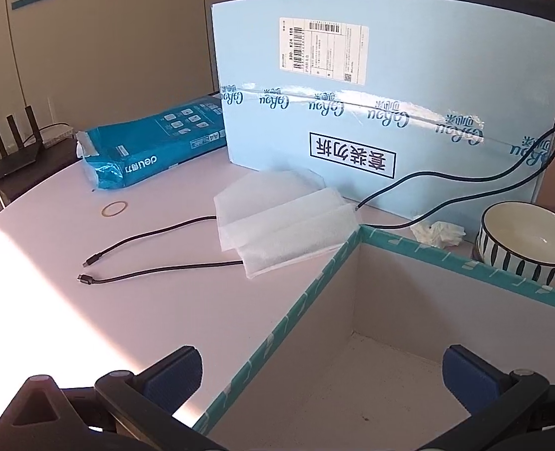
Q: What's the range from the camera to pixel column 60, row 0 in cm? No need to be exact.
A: From the lens, pixel column 60, row 0 is about 128 cm away.
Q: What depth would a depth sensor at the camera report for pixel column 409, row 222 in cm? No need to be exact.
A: Pixel column 409, row 222 has a depth from the camera of 40 cm.
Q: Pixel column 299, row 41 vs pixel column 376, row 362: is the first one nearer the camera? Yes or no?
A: No
